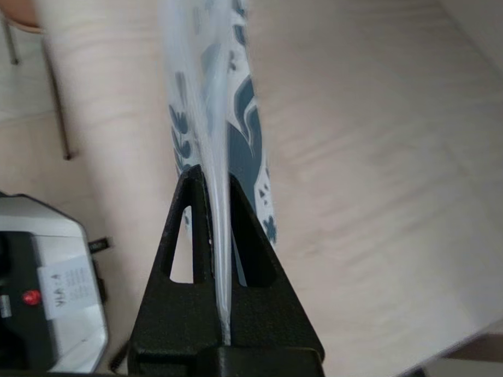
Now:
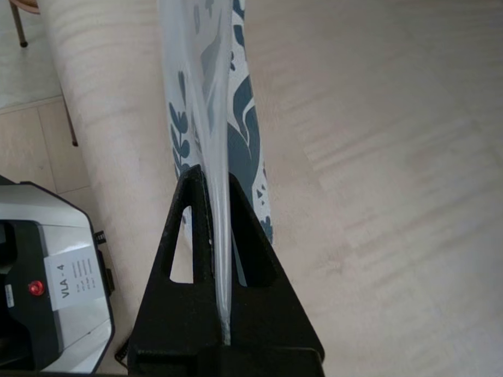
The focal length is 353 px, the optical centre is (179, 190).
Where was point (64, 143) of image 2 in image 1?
[56, 157]
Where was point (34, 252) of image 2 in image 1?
[28, 263]
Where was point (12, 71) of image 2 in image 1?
[4, 88]
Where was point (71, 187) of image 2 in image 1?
[64, 200]
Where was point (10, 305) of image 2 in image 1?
[4, 316]
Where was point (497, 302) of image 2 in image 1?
[453, 275]
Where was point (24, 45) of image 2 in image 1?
[15, 63]
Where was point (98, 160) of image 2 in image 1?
[100, 158]
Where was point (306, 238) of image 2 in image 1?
[286, 225]
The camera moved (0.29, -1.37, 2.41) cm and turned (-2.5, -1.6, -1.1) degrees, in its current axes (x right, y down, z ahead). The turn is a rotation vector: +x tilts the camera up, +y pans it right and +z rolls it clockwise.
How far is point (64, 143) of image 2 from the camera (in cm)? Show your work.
Same point in image 1: (56, 157)
Lens distortion: small
Corrected for the turn = (56, 157) rotated by (2.5, 1.6, 1.1) degrees = (67, 140)
Parallax in x = 67 - 64 = 3 px, too small to triangulate
Estimated depth ≈ 105.9 cm
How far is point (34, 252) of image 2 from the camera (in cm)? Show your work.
Same point in image 1: (28, 263)
Lens distortion: small
Corrected for the turn = (28, 263) rotated by (2.5, 1.6, 1.1) degrees = (39, 244)
Parallax in y = 244 - 252 = -8 px, too small to triangulate
Estimated depth ≈ 69.9 cm
